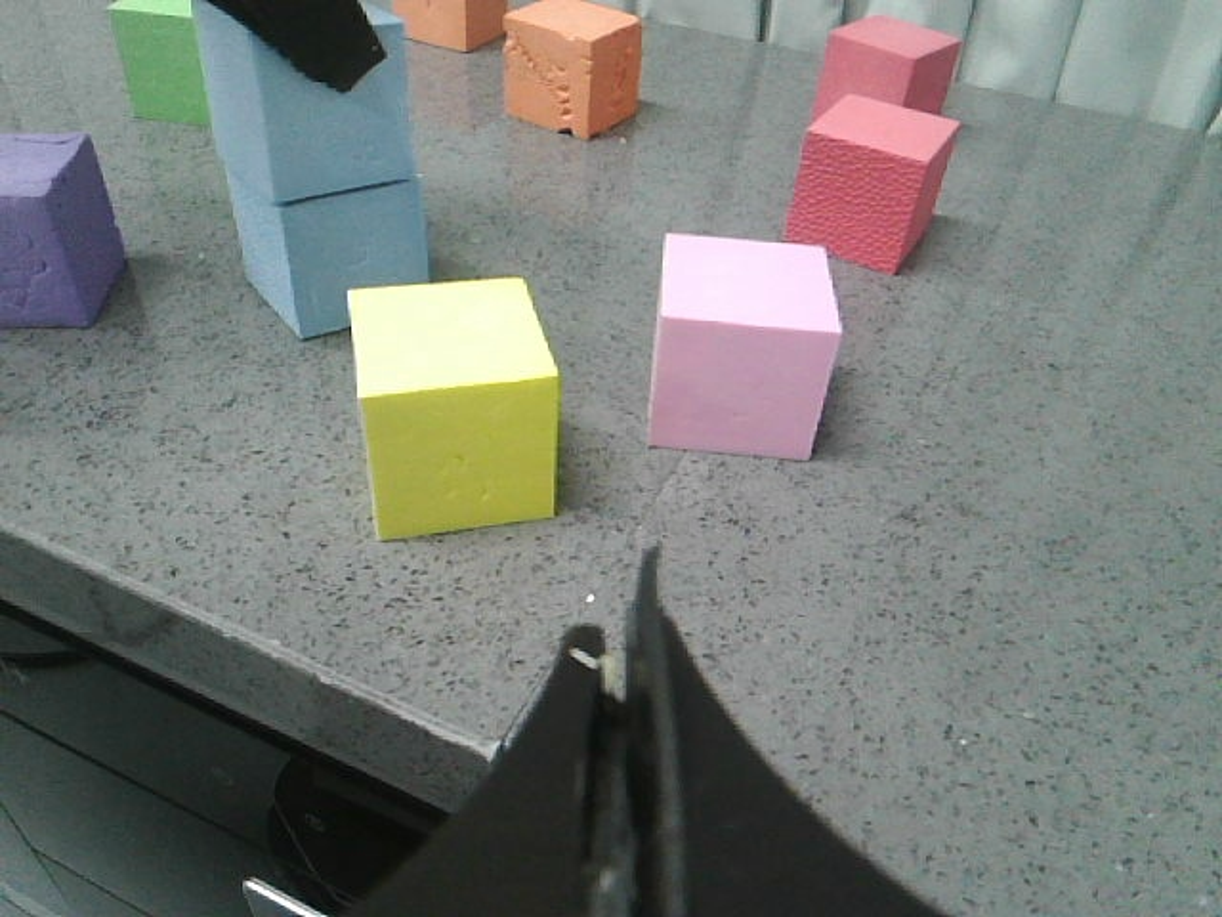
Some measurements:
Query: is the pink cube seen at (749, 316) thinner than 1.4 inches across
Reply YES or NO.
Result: NO.
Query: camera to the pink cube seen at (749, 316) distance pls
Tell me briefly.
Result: The pink cube seen at (749, 316) sits about 12.8 inches away.
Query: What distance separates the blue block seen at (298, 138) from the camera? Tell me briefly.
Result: About 13.7 inches.
